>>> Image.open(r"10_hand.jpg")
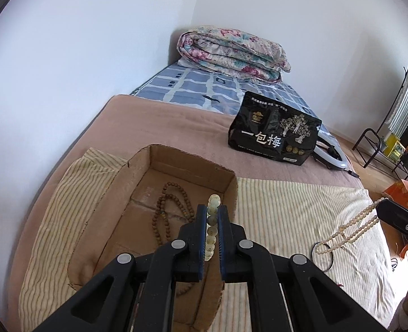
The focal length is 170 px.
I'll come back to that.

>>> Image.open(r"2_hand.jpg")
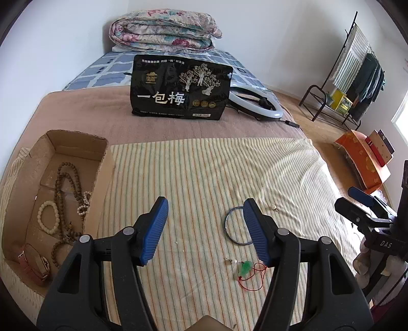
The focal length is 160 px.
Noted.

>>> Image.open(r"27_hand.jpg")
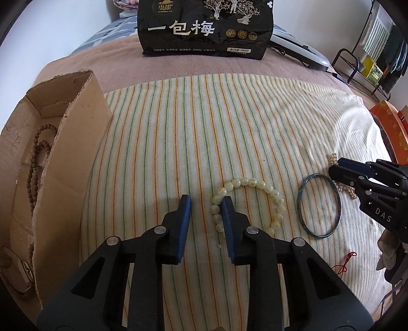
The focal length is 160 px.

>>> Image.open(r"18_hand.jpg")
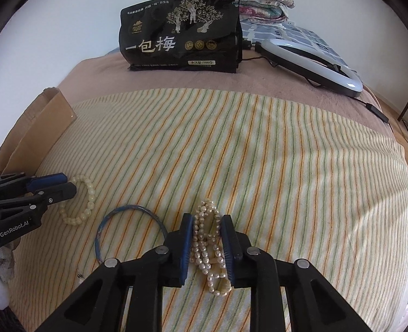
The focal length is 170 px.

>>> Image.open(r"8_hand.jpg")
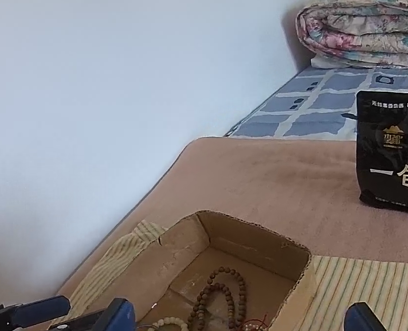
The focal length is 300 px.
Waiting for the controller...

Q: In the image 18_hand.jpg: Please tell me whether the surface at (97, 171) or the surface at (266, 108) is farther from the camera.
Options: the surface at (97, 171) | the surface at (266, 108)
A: the surface at (266, 108)
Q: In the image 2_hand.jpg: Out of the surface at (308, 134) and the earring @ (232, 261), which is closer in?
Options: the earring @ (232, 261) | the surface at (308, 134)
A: the earring @ (232, 261)
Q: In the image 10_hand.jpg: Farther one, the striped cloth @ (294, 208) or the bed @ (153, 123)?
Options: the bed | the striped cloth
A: the bed
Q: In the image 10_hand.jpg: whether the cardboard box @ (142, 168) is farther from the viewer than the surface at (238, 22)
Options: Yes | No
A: No
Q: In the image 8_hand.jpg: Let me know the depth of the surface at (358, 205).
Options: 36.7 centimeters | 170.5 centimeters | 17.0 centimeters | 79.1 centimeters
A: 36.7 centimeters
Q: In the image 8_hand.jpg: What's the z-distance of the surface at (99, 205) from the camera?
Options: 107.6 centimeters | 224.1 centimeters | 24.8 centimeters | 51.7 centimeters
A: 51.7 centimeters
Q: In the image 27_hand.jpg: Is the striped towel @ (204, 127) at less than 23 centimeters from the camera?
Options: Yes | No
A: Yes
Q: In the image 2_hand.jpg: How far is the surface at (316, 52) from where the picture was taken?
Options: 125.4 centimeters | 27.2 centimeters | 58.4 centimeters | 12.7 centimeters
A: 125.4 centimeters
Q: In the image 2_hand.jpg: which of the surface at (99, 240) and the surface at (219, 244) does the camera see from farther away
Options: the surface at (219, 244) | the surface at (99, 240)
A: the surface at (219, 244)
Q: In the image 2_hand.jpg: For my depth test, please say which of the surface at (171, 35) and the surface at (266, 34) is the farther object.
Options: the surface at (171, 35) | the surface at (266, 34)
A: the surface at (266, 34)
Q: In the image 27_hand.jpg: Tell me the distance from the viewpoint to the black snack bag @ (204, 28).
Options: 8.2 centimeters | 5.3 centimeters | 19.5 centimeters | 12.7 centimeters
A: 19.5 centimeters
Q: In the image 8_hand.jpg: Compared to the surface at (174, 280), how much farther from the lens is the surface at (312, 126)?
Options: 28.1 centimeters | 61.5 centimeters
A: 28.1 centimeters
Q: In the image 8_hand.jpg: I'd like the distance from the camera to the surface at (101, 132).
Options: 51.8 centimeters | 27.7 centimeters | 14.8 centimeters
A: 51.8 centimeters
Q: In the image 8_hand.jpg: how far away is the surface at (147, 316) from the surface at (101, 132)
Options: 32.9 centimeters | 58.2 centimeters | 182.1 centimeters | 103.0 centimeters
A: 32.9 centimeters
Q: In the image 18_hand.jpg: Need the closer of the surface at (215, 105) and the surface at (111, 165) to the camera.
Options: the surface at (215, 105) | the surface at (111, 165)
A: the surface at (111, 165)
